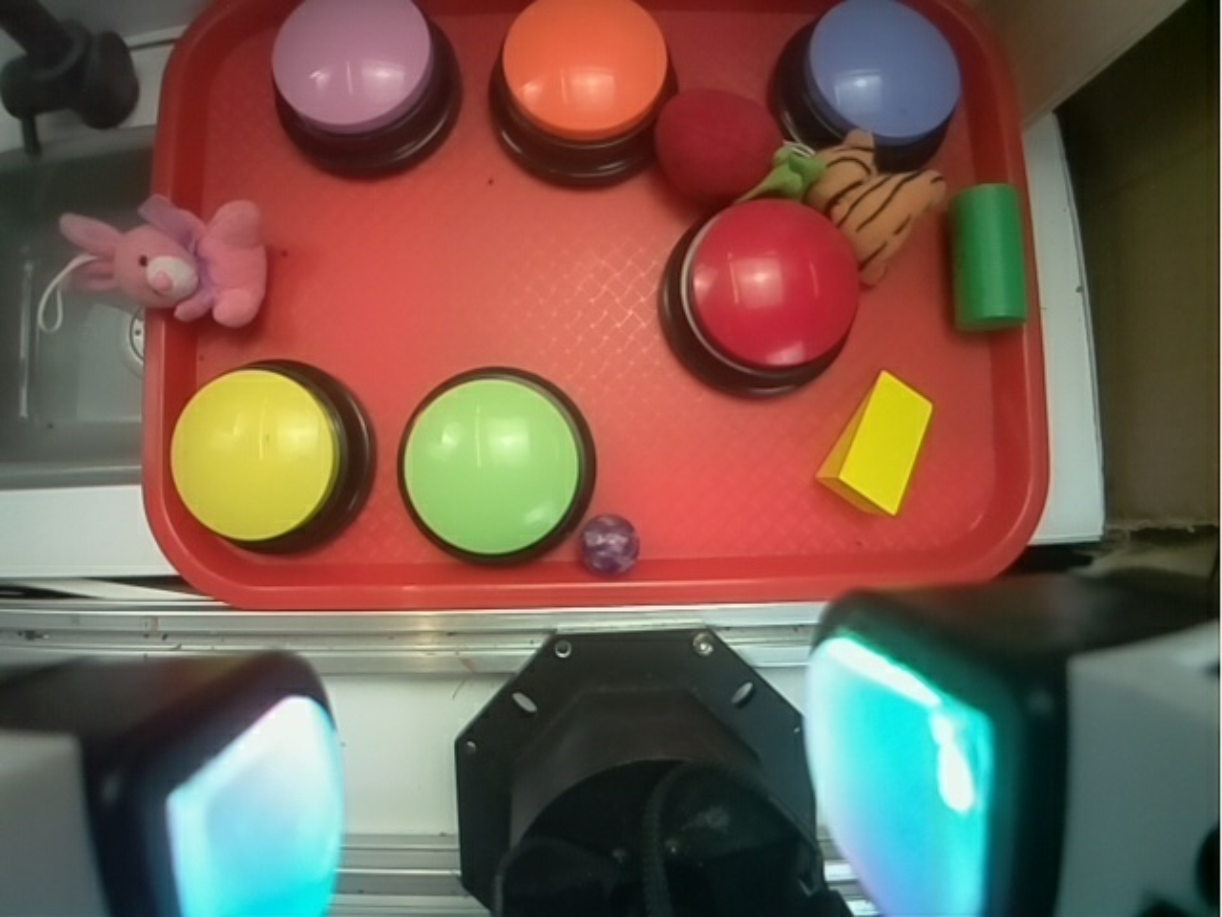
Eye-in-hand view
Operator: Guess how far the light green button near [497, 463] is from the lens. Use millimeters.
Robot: Depth: 257 millimeters.
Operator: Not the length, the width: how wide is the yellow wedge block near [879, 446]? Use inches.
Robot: 1.3 inches
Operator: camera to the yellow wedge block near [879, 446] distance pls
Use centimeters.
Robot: The camera is 27.4 centimeters from the yellow wedge block near [879, 446].
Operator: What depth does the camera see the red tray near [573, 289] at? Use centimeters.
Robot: 29.1 centimeters, roughly.
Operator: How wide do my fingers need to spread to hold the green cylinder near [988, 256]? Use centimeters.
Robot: It's about 3.0 centimeters across.
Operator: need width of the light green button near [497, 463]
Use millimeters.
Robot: That'd be about 82 millimeters.
